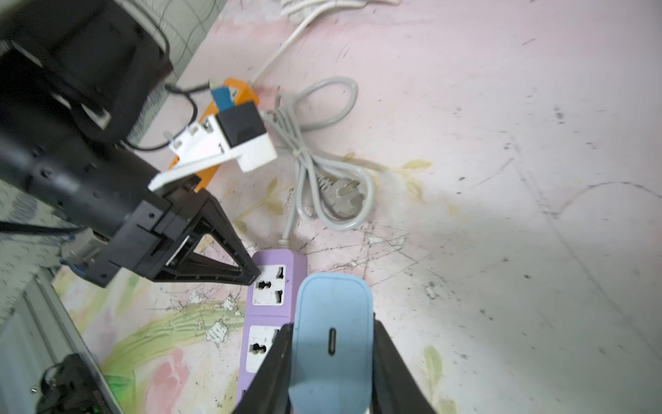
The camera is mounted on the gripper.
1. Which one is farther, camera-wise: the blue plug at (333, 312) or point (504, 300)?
Point (504, 300).
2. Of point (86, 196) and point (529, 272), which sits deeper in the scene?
Point (529, 272).
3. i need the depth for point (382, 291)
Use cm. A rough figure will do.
About 21cm.
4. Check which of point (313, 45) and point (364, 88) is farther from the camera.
Point (313, 45).
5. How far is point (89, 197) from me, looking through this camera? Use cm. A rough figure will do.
About 15cm.
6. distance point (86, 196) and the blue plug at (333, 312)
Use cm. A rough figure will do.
About 17cm.
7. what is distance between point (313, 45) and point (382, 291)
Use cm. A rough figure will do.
About 33cm.
